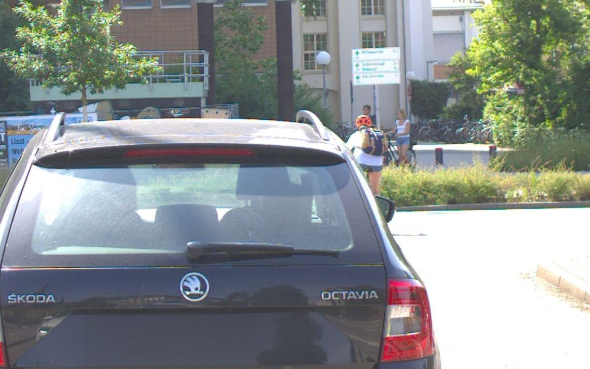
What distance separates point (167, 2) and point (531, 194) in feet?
134

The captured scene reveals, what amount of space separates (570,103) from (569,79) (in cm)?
134

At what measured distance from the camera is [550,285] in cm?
1560

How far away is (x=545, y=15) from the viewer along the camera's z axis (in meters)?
75.3

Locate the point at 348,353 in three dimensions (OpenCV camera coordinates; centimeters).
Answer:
(16, 51, 567)

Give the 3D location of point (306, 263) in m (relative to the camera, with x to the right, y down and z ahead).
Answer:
(0.04, 0.24, 5.67)

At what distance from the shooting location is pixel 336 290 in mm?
5569

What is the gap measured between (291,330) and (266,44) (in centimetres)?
5975

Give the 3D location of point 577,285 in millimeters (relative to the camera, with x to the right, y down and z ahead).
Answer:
(2255, 799, 14987)

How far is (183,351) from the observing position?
5558 mm

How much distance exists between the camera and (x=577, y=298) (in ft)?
47.7

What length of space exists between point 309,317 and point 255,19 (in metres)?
60.0

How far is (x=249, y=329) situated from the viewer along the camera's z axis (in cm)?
555

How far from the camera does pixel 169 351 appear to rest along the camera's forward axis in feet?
18.2

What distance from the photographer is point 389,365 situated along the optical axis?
18.5 ft

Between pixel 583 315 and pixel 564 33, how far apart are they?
66.1 m

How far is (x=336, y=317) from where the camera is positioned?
5.52m
